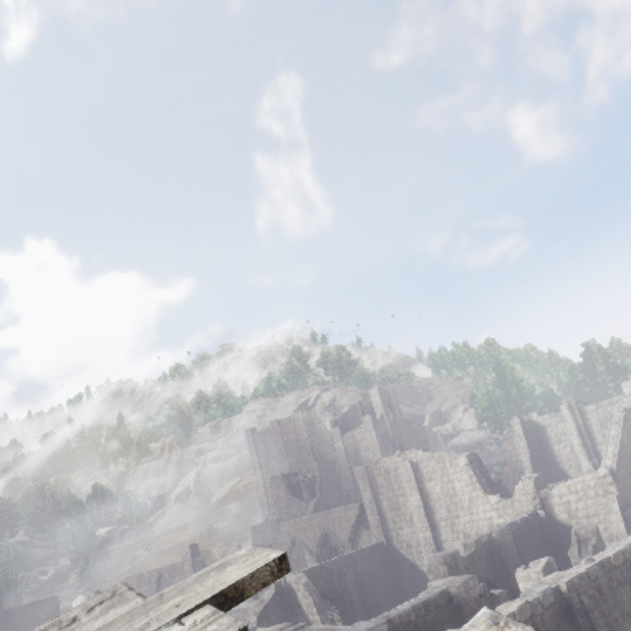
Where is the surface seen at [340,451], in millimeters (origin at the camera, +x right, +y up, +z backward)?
(3509, -18550, -69735)

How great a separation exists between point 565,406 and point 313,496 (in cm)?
3706

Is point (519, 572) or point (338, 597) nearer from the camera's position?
point (519, 572)

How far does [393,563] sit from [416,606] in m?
25.8

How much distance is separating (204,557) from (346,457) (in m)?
23.6

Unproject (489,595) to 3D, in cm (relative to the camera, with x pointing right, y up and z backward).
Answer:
(652, -1057, -1910)

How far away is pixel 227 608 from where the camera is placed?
356 centimetres

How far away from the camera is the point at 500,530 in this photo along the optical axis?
28.0 meters

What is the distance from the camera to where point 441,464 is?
1477 inches

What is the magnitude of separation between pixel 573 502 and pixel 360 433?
40308 millimetres

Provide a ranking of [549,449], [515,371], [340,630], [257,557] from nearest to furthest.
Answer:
[257,557] → [340,630] → [549,449] → [515,371]

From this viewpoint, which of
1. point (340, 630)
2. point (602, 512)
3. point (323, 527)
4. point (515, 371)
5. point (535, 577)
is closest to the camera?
point (340, 630)

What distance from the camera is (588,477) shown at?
2936 cm

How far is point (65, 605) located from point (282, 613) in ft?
204

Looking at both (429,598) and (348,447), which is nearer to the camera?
(429,598)

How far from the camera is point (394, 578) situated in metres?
40.3

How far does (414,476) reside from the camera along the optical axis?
39.0m

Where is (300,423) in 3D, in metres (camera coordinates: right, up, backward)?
(-1.84, -15.58, -73.76)

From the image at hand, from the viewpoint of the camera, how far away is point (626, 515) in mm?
27426

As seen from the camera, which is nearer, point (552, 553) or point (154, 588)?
point (552, 553)

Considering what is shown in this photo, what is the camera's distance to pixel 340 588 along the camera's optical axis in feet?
122

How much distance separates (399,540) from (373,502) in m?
3.52

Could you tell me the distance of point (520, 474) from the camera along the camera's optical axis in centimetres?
4257
